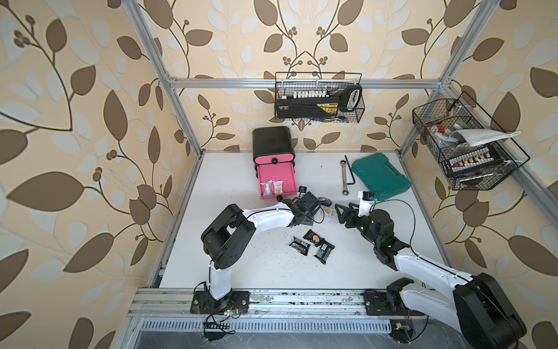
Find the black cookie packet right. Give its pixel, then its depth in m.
(323, 253), 0.856 m
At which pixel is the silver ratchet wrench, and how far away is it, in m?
(345, 192), 1.045 m
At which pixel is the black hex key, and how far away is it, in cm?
(345, 156), 120.6 cm
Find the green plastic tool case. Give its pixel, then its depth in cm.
(382, 179), 106.4 cm
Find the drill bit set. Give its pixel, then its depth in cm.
(472, 160), 68.6 cm
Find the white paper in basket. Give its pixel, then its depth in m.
(473, 137), 0.648 m
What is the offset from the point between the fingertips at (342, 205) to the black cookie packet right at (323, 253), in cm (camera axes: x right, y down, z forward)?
-7.6, 19.2, 0.2
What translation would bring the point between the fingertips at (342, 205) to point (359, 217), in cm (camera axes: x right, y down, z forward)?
3.7, 2.9, -9.9
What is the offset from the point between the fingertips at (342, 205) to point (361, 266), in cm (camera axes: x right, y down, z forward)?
7.5, 23.9, -1.0
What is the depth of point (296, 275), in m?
0.820
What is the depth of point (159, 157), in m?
0.910
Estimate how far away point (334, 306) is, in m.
0.756
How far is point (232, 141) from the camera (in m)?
1.210
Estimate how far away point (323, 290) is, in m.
0.786
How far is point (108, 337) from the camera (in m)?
0.661
